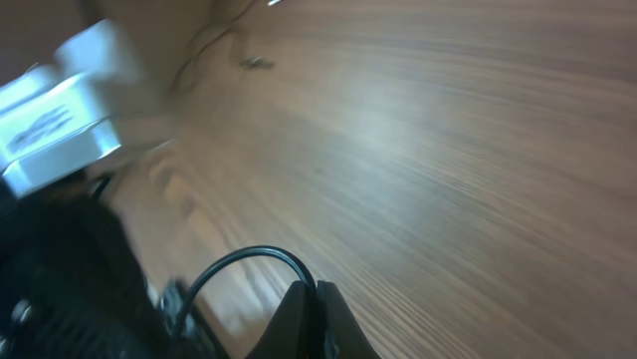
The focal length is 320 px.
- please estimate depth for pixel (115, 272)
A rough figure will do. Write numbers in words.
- fourteen centimetres
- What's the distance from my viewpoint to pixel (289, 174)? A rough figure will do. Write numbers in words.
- forty-nine centimetres
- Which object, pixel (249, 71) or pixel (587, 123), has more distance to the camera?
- pixel (249, 71)
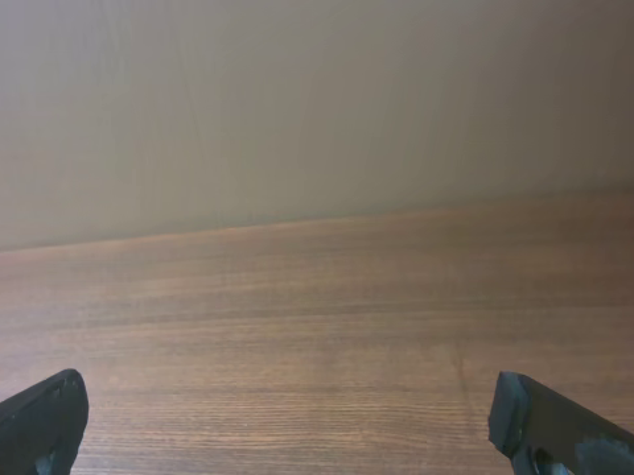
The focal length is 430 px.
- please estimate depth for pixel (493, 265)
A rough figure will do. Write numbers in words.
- forty-six centimetres
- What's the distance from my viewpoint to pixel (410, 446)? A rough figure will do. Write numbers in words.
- twenty-eight centimetres
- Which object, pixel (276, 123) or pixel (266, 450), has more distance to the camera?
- pixel (276, 123)
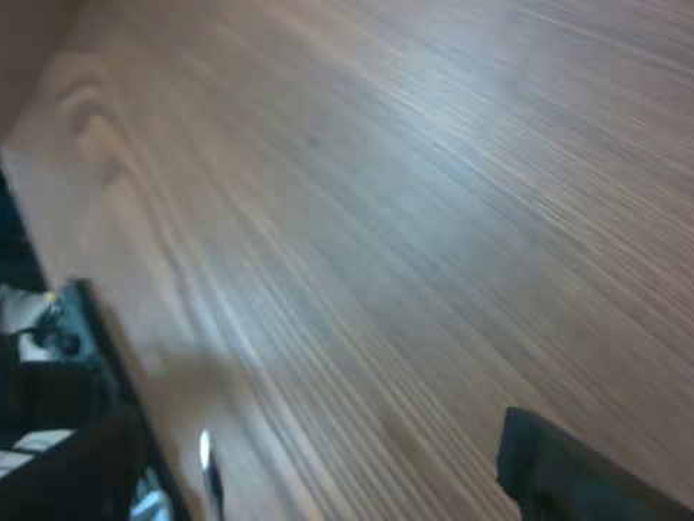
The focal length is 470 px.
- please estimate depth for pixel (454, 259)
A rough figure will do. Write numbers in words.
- thirty-one centimetres
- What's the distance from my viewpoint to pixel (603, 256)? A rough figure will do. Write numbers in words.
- twenty-seven centimetres
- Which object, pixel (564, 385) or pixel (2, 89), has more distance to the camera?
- pixel (2, 89)
